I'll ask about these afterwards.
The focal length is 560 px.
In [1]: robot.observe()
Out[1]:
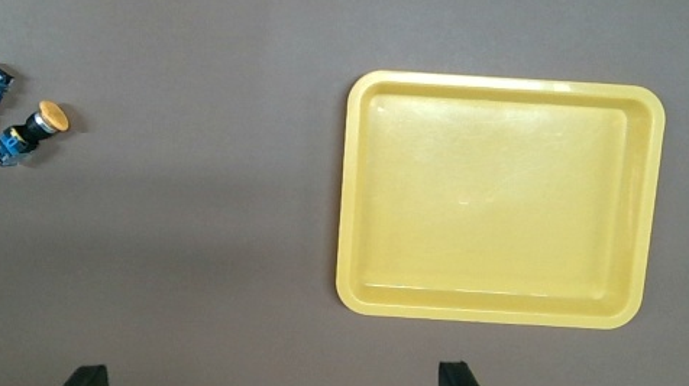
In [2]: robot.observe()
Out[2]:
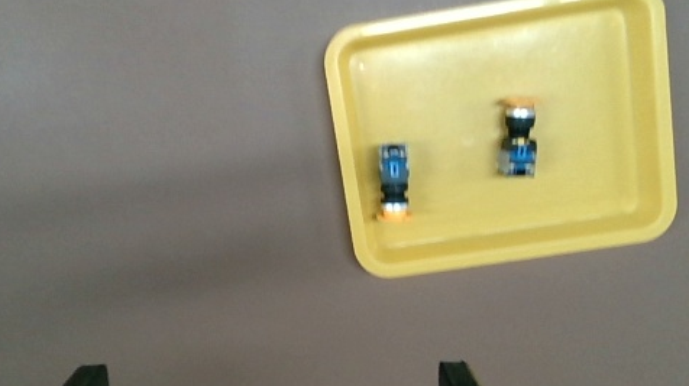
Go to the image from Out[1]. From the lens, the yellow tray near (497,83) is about 591 mm away.
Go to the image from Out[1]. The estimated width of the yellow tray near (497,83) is 337 mm.
